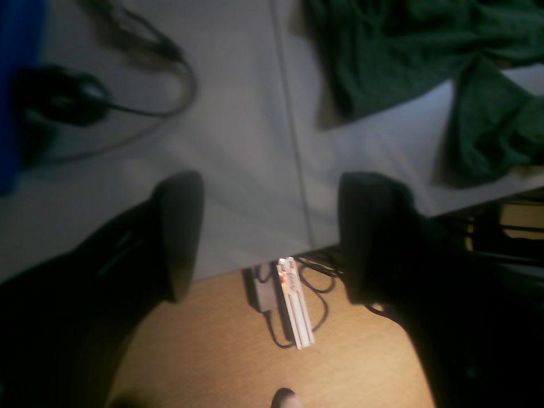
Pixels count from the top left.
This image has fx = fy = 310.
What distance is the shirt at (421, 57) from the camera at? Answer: It's 24.6 cm away.
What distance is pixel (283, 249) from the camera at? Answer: It's 20.9 cm away.
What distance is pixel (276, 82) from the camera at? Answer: It's 20.8 cm away.
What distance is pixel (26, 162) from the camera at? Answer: It's 16.5 cm away.
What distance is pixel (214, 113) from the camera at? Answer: It's 19.5 cm away.
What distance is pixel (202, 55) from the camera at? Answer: It's 19.3 cm away.
